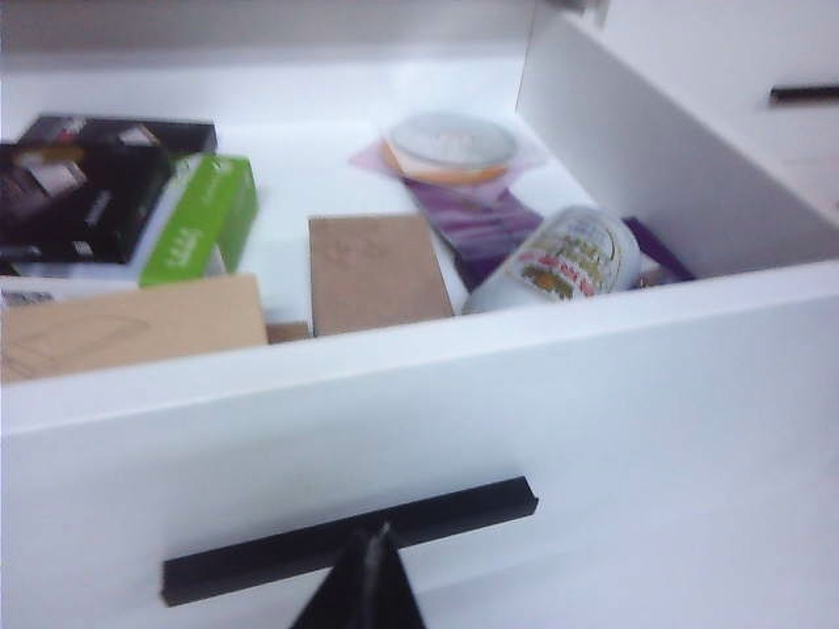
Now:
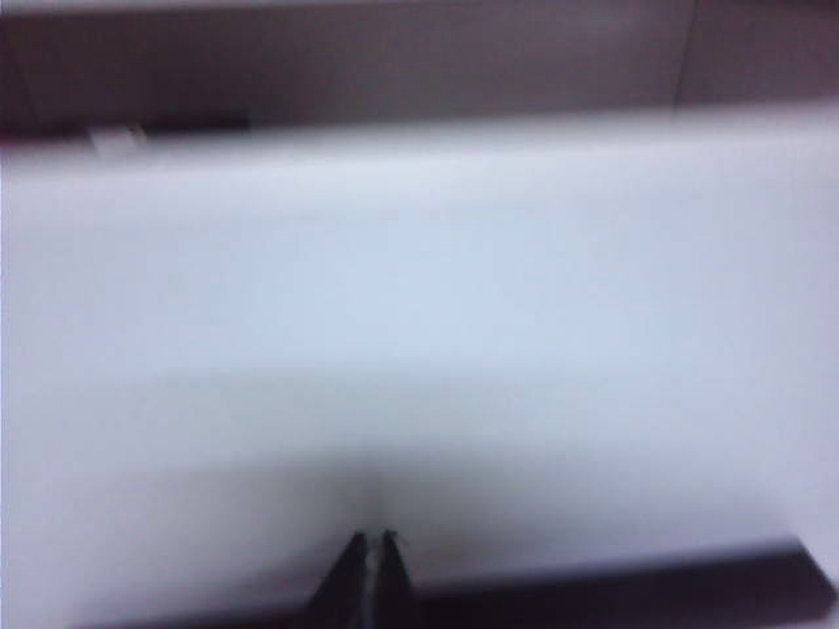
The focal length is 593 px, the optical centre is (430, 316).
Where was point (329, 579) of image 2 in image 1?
on the gripper
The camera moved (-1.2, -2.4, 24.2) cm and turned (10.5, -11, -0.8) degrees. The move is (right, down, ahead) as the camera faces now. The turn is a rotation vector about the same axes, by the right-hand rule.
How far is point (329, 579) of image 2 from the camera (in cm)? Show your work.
Match in image 1: it moves with the camera, so can't triangulate
Estimated depth: about 8.3 cm
